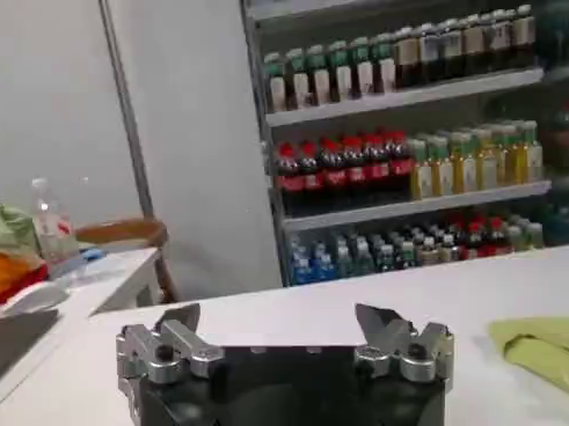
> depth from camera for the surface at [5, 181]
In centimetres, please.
184
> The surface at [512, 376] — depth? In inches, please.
13
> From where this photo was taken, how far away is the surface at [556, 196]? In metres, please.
1.32
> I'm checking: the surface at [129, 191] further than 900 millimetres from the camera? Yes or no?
yes
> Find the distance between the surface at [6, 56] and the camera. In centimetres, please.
173
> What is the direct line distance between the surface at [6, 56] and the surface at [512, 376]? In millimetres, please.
2245
